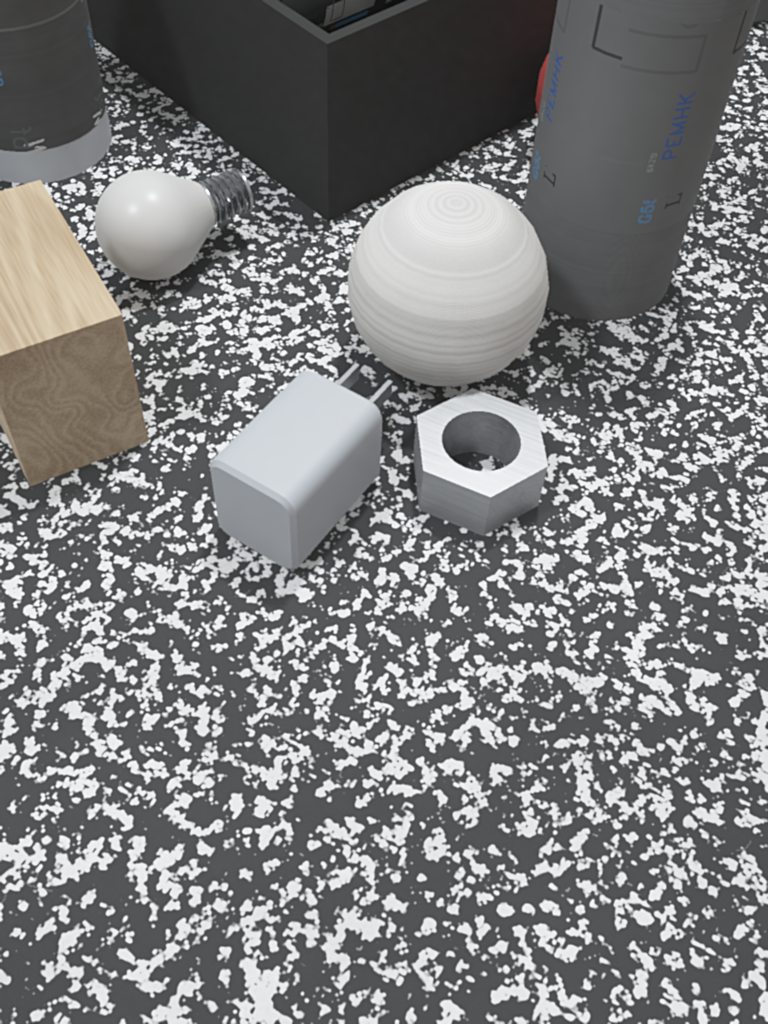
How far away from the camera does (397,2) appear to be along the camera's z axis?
502 mm

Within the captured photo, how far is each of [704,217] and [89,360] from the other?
0.852 feet

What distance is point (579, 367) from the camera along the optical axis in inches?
15.26

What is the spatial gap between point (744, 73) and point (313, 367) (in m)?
0.28

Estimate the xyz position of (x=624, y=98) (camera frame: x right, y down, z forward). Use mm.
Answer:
(73, -126, 331)

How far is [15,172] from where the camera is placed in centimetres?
43.5

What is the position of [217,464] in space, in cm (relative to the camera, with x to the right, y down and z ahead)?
(-4.8, -1.4, 31.0)

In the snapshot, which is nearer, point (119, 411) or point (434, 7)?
point (119, 411)

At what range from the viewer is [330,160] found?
0.41m

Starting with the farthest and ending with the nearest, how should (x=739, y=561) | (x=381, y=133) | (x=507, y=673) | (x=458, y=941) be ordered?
(x=381, y=133) > (x=739, y=561) > (x=507, y=673) > (x=458, y=941)

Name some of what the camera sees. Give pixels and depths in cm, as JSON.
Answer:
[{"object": "bulb", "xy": [164, 218], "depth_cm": 37.9}, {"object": "nut", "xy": [488, 436], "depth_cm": 35.4}]

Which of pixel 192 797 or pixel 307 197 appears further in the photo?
pixel 307 197

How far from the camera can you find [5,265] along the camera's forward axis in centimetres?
32.5

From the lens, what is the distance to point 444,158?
456mm

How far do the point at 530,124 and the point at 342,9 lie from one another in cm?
9.6

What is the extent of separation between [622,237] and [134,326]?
0.17 meters

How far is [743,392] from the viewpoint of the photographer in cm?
38.3

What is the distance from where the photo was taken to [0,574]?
0.33 meters
